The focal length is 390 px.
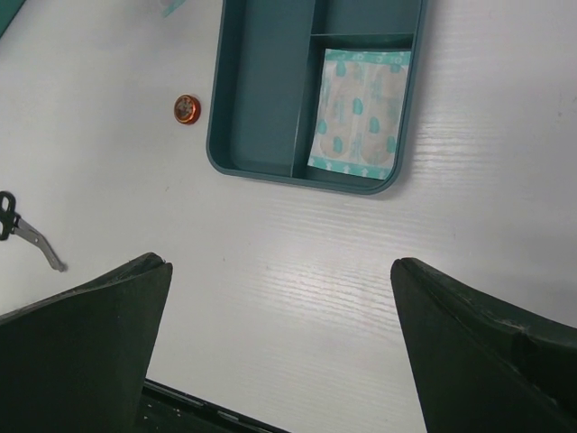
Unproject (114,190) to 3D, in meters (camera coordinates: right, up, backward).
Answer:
(-0.179, 0.027, -0.400)

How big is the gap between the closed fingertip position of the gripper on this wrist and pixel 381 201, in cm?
15.8

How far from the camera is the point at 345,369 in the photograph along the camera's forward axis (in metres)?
0.305

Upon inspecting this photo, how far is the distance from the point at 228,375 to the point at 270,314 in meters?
0.075

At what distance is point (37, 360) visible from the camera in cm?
7.1

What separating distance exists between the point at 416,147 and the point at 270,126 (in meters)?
0.119

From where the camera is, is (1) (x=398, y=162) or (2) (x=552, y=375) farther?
(1) (x=398, y=162)

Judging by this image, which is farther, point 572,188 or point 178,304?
point 178,304

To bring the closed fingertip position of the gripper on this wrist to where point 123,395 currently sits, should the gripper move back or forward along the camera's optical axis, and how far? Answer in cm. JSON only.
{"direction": "back", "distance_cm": 4.0}

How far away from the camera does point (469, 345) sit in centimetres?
8.9

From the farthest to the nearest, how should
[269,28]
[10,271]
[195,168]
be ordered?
1. [10,271]
2. [195,168]
3. [269,28]

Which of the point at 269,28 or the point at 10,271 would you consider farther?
the point at 10,271

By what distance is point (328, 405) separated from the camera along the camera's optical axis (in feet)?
1.023

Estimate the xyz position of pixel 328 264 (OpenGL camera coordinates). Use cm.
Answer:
(3.2, -3.8, -30.6)

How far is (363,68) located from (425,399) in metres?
0.233

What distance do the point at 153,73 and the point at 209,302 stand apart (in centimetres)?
22.5

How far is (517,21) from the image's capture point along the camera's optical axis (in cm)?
24.6

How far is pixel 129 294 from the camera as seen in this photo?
0.366ft

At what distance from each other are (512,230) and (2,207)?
0.558 metres

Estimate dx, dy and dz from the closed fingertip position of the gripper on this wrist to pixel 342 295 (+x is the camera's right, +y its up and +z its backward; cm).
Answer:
(4.5, -4.4, -15.3)

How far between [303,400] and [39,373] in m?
0.284

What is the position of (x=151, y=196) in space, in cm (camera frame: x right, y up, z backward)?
(-13.3, 2.0, -37.9)

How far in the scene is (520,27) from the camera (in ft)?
0.805

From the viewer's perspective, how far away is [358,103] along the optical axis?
0.285 metres

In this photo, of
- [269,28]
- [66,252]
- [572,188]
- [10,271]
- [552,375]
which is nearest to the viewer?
[552,375]

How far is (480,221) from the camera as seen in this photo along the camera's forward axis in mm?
260

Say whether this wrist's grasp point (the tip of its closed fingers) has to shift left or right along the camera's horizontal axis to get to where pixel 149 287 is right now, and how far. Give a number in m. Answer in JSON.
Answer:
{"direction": "left", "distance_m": 0.042}
